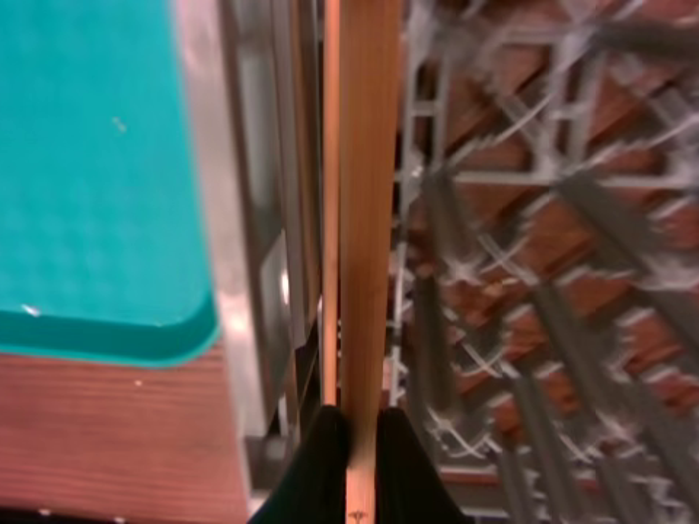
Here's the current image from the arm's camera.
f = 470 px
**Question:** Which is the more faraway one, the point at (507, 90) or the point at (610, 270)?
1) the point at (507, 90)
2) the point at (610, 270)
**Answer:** 2

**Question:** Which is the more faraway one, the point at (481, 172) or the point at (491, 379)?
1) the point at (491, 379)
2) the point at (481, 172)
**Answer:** 1

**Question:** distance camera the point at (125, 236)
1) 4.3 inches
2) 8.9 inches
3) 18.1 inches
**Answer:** 2

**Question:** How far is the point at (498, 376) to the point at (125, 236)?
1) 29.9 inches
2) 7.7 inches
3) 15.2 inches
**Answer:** 2

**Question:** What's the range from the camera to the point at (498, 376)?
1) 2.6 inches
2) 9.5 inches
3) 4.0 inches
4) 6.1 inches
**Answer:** 2

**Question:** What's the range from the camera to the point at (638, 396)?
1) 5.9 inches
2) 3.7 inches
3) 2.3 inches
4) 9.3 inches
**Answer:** 4

